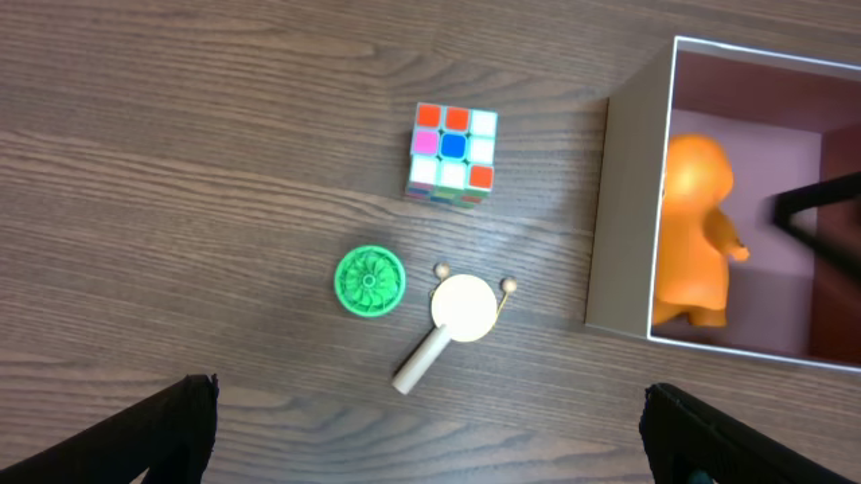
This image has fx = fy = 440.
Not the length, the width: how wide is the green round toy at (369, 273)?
Approximately 5.1cm.
